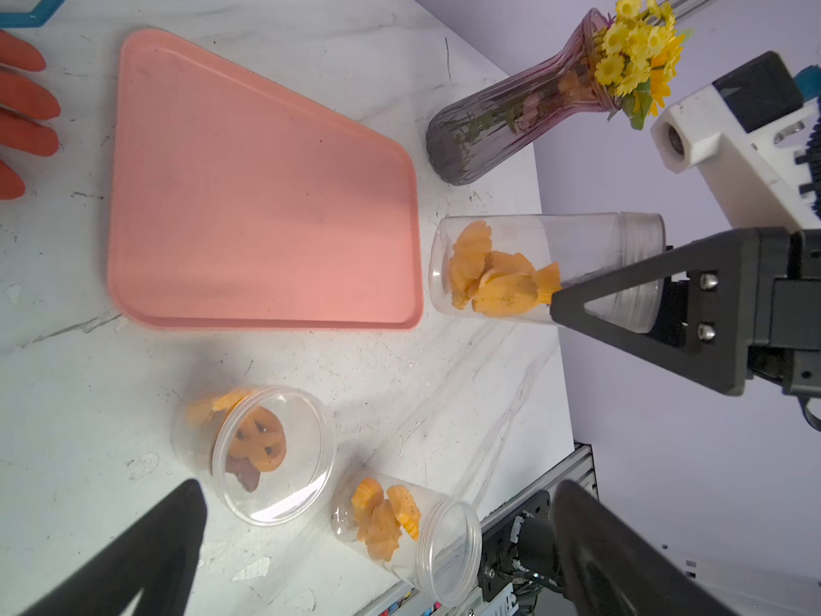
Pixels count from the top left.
### Looking at the picture, would you say the pink tray at (266, 201) is left or right of the orange glove?
right

### hey, quick one: if someone slid the pink tray at (266, 201) over to the orange glove, would it be getting closer to the camera or farther from it?
closer

